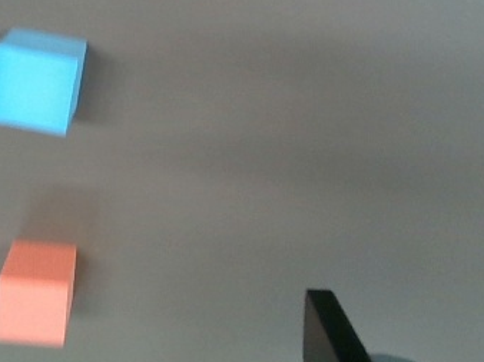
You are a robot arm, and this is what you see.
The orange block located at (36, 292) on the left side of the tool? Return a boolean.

true

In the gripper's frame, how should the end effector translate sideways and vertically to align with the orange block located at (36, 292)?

It's 11.4 cm to the left and 14.4 cm down.

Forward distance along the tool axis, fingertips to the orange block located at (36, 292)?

30.2 cm from the fingertips.

